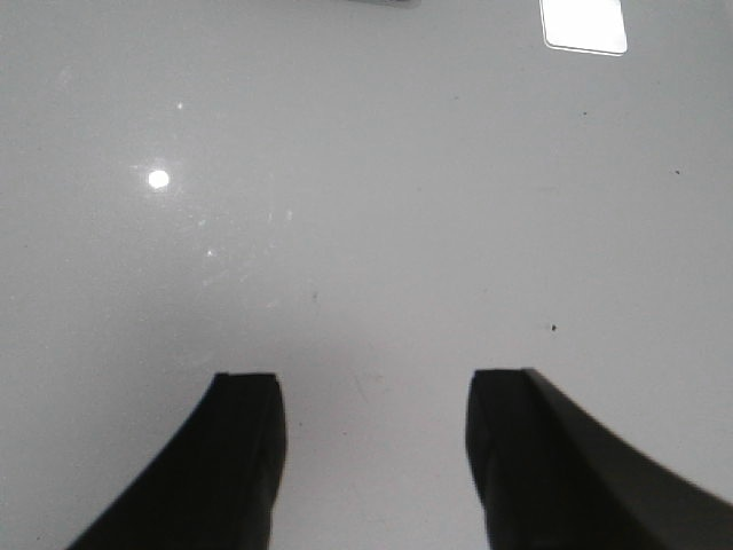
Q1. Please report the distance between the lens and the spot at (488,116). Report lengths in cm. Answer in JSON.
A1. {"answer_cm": 41.2}

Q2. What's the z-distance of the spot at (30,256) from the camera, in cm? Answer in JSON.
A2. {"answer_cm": 33.4}

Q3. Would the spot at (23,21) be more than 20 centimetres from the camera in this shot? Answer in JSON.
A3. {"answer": true}

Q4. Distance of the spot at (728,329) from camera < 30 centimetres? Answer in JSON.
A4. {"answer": false}

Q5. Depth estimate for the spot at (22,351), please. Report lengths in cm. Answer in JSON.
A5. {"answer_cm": 31.3}

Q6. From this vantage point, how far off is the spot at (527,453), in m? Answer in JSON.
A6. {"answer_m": 0.088}

